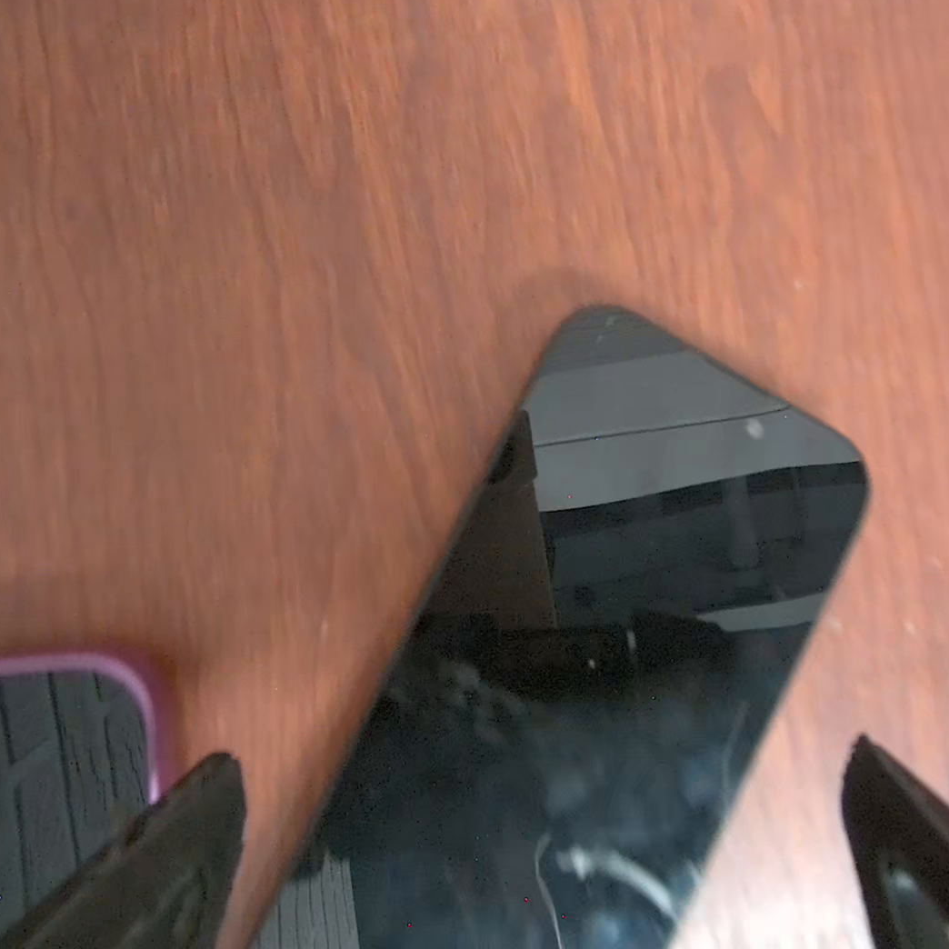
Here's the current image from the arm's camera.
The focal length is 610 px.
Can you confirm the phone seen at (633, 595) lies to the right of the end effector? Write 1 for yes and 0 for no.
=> 1
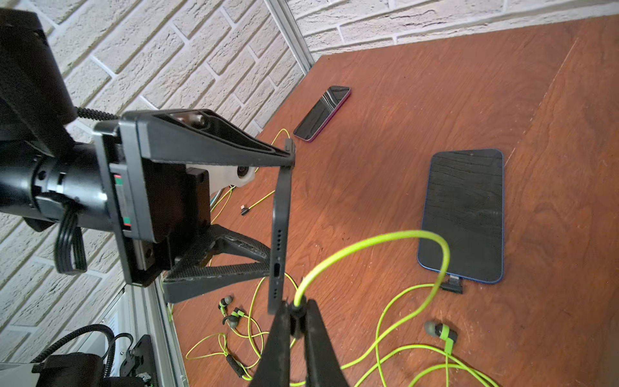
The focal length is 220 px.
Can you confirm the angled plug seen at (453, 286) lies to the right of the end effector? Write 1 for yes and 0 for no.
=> 1
